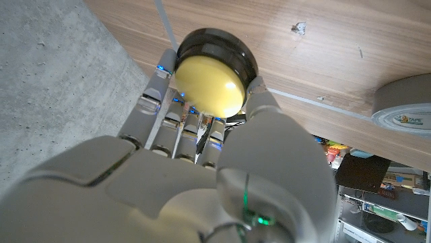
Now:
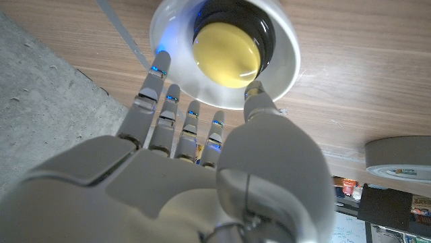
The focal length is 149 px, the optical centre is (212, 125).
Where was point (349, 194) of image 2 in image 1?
[330, 162]
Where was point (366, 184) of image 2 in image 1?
[348, 154]
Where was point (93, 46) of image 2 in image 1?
out of view
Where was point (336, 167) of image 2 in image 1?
[330, 125]
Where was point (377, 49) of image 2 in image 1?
out of view
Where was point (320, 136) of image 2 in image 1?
[332, 75]
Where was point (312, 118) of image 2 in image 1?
[332, 42]
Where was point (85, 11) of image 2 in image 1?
out of view
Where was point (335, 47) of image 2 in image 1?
out of view
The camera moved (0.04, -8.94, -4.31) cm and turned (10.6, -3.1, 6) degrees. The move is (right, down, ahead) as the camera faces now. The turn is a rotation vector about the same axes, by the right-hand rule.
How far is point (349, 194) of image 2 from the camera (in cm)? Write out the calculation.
Match in image 1: (330, 162)
Lens distortion: small, but non-square pixels can throw off triangulation
Depth by eye ≈ 97.8 cm
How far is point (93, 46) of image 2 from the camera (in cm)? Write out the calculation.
Match in image 1: out of view, so can't triangulate
Depth by eye ≈ 27.1 cm
